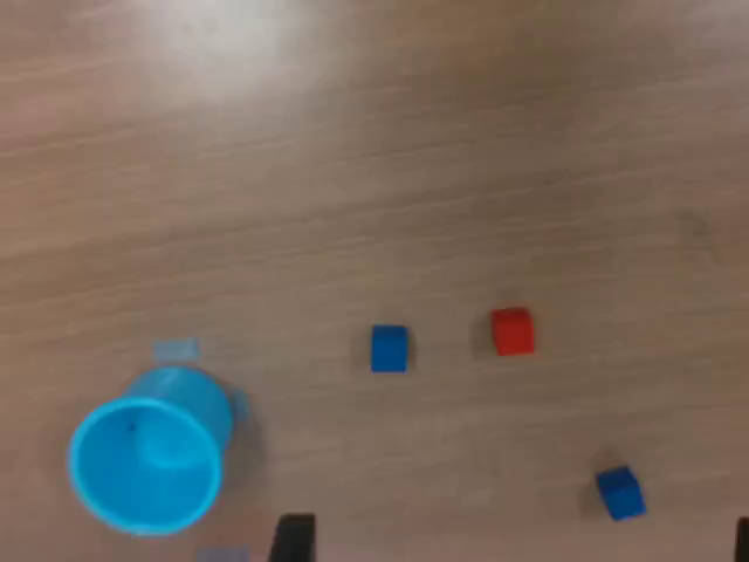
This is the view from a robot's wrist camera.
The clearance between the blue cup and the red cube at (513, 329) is 19.1 cm.
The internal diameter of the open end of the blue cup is 9.0 cm.
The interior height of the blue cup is 7.0 cm.
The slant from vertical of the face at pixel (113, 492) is 2 deg.
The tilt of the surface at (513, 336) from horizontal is 4 deg.
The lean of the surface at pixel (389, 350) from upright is 72 deg.
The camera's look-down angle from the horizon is 74 deg.
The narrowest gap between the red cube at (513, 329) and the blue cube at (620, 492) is 12.4 cm.
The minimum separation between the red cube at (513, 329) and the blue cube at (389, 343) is 5.9 cm.
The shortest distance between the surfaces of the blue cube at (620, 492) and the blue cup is 27.0 cm.
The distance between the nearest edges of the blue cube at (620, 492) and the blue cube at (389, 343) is 17.6 cm.
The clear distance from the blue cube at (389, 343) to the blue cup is 10.4 cm.
